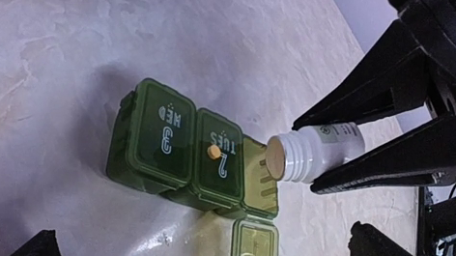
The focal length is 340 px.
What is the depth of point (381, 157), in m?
0.128
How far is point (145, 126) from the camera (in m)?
0.125
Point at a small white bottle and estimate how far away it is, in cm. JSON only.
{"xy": [316, 151], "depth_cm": 14.9}
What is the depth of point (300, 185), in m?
0.228
